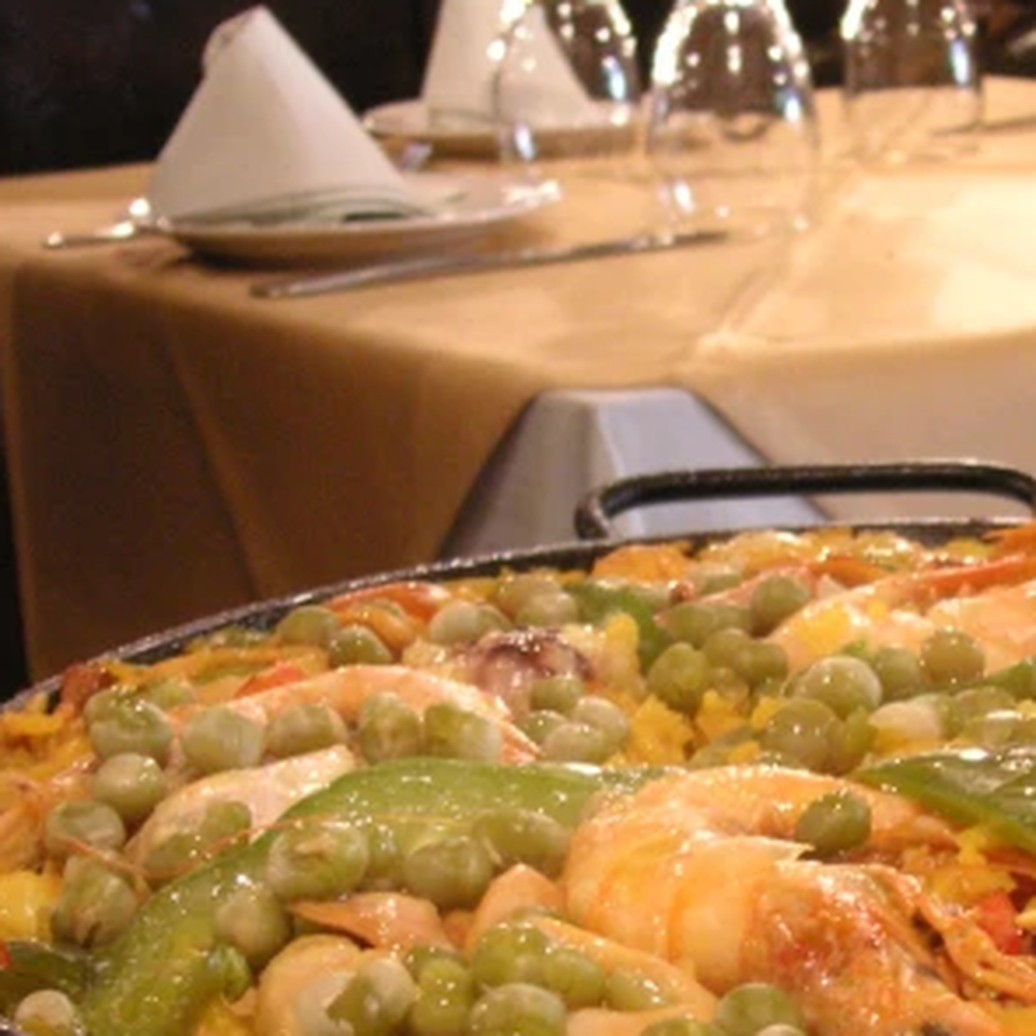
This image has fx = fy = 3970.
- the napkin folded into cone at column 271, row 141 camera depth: 1.73m
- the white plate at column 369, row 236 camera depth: 1.70m
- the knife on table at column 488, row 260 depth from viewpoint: 1.69m
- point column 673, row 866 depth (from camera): 1.08m
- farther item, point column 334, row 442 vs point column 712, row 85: Point column 712, row 85
